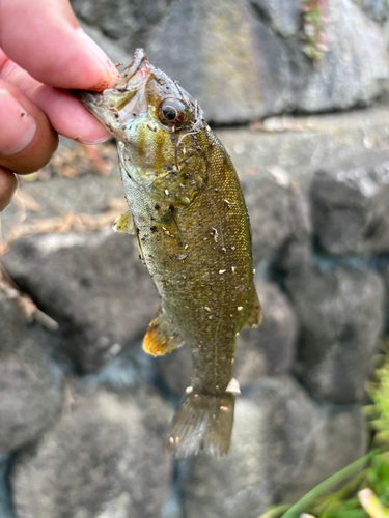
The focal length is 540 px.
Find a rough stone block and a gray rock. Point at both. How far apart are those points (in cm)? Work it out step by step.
Rough stone block: at (336, 331), depth ≈ 94.5 cm
Gray rock: at (267, 339), depth ≈ 87.0 cm
Gap across the image ≈ 13.1 cm
Depth gap = 94.5 − 87.0 = 7.5 cm
Distance = √(gap across the image² + depth gap²) = √(13.1² + 7.5²) = 15.1 cm
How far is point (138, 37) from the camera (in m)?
0.753
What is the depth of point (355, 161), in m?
0.914
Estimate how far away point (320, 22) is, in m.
0.869
